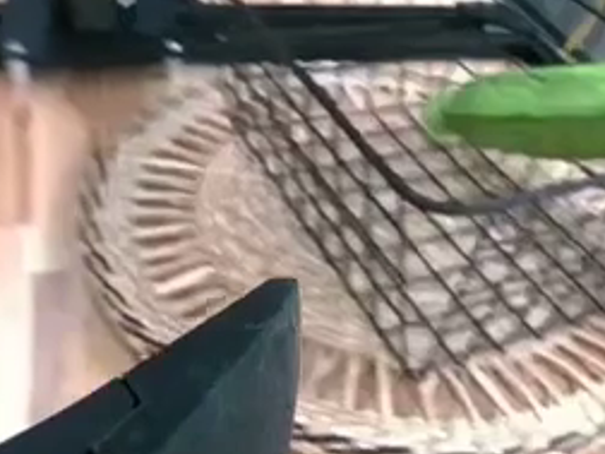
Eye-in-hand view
Question: does point (385,78) sit closer to the lens than point (382,212) does
A) No
B) Yes
Answer: A

Question: Seen from the camera, which is farther off, point (32,18) or point (90,284)?
A) point (90,284)
B) point (32,18)
Answer: B

Question: From where this photo was taken, how far away is point (54,56)?
A) 75.6 in
B) 22.1 in
C) 40.9 in
Answer: B

Question: How far away does point (586,383) sit from the point where this was shot?
A) 105.3 in
B) 28.8 in
C) 15.0 in
D) 55.0 in
Answer: C

